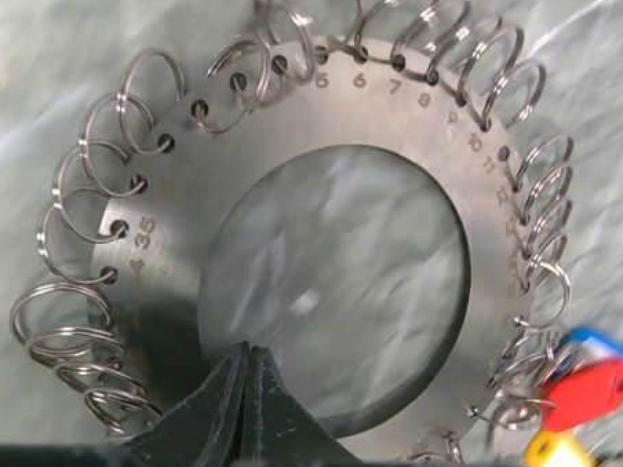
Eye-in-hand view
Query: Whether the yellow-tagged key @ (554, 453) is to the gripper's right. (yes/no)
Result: yes
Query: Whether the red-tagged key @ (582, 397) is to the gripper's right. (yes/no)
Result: yes
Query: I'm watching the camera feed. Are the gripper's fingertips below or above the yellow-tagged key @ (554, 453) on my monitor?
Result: above
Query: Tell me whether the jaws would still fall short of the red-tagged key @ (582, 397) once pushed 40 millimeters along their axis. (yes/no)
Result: no
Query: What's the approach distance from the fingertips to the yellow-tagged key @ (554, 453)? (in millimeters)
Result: roughly 6 millimeters
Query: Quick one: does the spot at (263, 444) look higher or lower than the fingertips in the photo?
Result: lower
